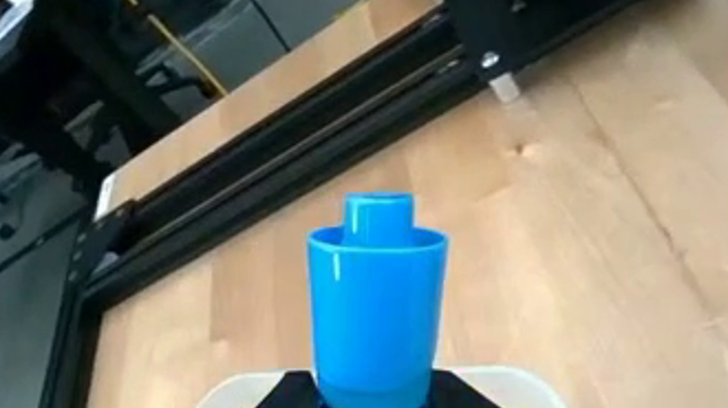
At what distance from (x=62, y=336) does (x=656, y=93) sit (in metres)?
0.38

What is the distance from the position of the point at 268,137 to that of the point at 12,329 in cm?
227.6

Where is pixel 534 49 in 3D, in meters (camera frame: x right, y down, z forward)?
(0.084, -0.076, 0.372)

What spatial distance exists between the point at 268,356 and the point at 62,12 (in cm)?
163.4

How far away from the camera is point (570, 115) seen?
1.174ft

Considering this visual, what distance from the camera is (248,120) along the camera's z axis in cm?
51.9

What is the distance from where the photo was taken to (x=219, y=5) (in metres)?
2.97

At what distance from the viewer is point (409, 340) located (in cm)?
8.7

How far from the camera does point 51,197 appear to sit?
2.86m

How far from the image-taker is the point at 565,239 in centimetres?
31.2

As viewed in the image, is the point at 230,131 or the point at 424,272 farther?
the point at 230,131

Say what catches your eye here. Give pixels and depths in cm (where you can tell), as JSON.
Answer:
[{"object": "clear tub", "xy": [232, 406]}, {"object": "blue marker", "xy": [373, 294], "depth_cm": 8.5}]

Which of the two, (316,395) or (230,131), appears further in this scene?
(230,131)

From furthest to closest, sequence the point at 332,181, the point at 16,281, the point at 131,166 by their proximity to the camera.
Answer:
1. the point at 16,281
2. the point at 131,166
3. the point at 332,181

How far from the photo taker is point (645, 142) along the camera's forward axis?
323mm

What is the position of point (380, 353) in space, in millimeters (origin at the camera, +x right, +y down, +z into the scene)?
(2, 18, 86)

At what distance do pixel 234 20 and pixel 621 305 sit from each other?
2.70 metres

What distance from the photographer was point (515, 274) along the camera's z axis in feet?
1.03
